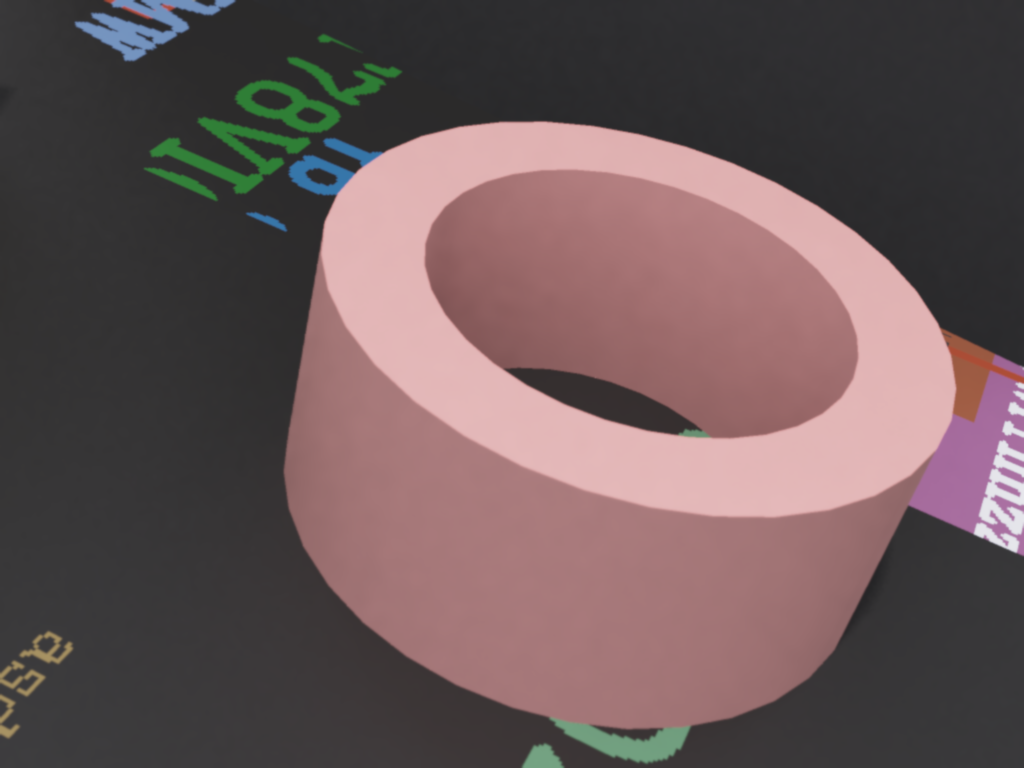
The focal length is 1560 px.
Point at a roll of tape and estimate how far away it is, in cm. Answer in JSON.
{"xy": [570, 504], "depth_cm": 22.4}
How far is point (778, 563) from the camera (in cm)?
23.4
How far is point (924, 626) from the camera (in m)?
0.29
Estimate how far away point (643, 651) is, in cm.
24.1
